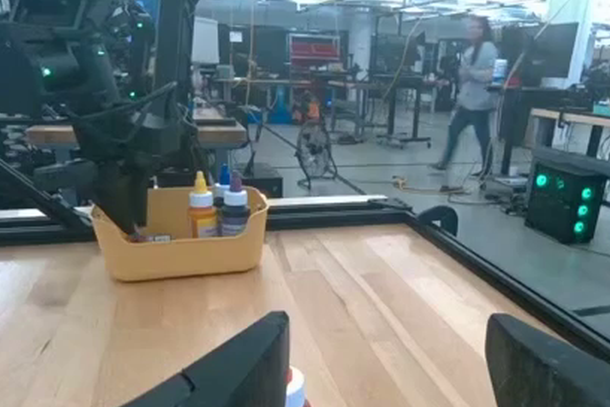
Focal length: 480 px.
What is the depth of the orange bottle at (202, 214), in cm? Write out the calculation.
Actual size ≈ 7.9 cm
Edges: (196, 172), (206, 237)
Apparent size = √((206 - 196)² + (237 - 172)²) = 66 px
Distance from the camera = focal length · actual size / apparent size = 480 · 7.9 / 66 = 57.5 cm
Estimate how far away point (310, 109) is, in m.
4.530
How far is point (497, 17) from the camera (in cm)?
418.1
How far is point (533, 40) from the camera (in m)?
3.679
